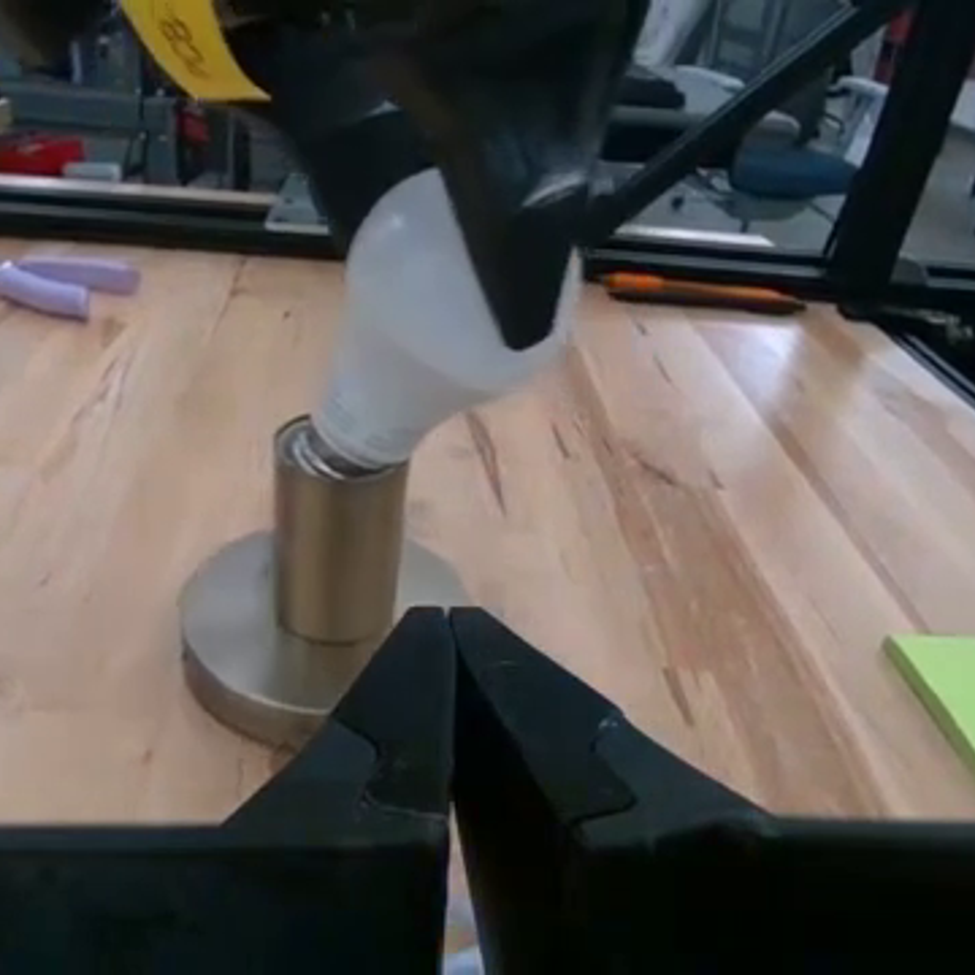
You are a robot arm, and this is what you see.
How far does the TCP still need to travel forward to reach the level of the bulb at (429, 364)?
Approximately 10.9 centimetres.
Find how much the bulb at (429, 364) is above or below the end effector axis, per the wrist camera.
Up: 1.4 centimetres.
